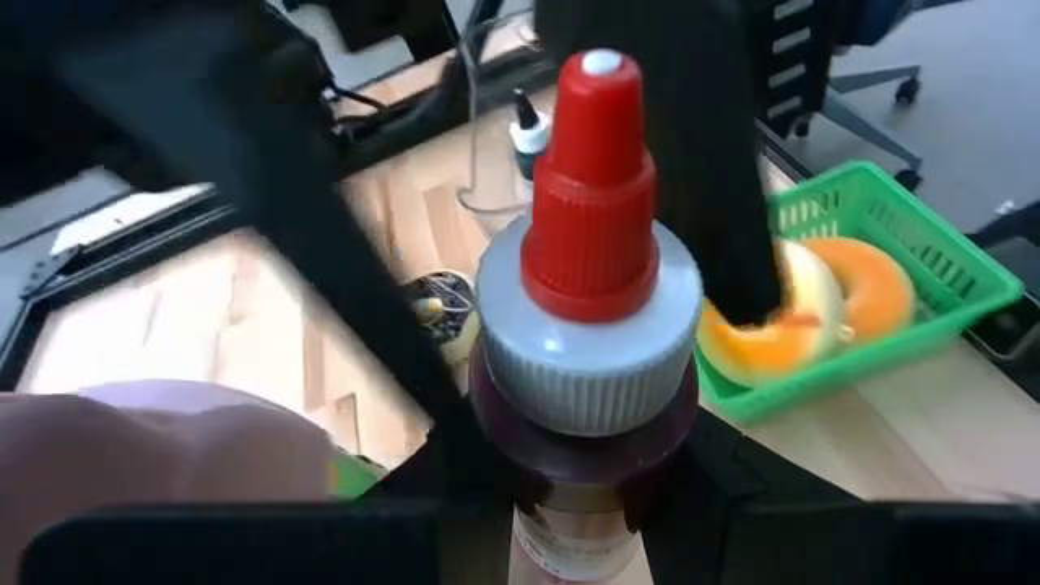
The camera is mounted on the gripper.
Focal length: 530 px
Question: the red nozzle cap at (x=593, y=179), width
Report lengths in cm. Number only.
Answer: 1.1

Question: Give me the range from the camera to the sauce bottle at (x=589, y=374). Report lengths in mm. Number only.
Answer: 54

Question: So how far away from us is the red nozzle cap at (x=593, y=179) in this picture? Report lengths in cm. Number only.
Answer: 4.6

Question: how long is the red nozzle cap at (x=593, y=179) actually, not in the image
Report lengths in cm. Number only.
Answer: 2.6

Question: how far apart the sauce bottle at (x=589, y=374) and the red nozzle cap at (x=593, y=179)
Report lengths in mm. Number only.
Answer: 20

